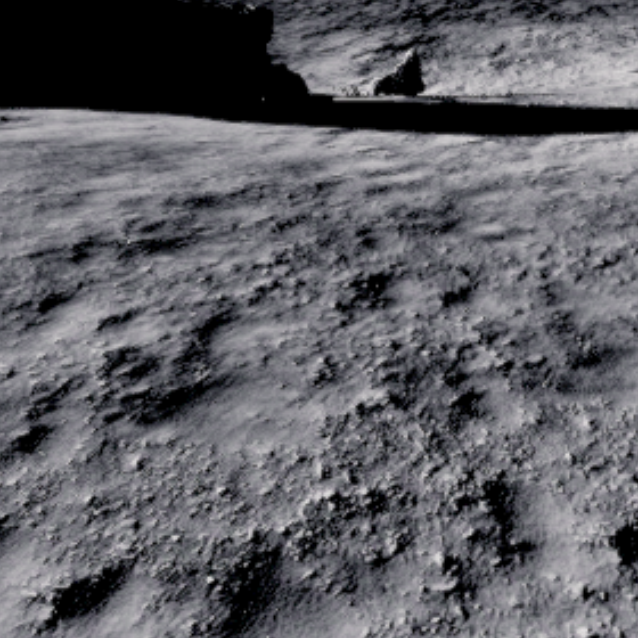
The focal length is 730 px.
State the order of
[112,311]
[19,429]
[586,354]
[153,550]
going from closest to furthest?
[153,550]
[19,429]
[586,354]
[112,311]

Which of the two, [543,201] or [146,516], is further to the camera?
[543,201]

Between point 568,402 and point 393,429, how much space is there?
5.82ft

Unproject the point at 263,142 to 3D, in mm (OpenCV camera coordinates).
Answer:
(-1339, -3952, 16968)

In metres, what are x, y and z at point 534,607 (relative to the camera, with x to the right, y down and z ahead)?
(1.46, 2.00, 5.01)

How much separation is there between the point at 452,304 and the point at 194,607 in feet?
17.2

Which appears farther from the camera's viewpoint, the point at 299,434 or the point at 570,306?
the point at 570,306

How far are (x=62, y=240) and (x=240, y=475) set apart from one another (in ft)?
19.5

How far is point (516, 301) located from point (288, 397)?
134 inches

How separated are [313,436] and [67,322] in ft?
11.7

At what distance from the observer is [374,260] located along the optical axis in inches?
399

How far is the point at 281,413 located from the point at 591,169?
370 inches

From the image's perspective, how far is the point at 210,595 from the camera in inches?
195

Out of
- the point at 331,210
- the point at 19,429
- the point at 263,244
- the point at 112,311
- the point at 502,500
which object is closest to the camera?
the point at 502,500

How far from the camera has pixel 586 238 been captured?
35.8 feet

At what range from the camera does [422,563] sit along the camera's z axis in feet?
17.4

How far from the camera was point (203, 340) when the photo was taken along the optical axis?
8.09 m

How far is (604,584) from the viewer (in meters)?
5.21

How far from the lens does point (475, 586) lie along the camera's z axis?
5.14 m

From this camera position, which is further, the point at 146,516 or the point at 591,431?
the point at 591,431

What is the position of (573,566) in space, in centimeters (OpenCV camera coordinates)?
(183, 182, 535)

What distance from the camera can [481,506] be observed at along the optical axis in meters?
5.87

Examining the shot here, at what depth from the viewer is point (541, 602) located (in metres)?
5.04
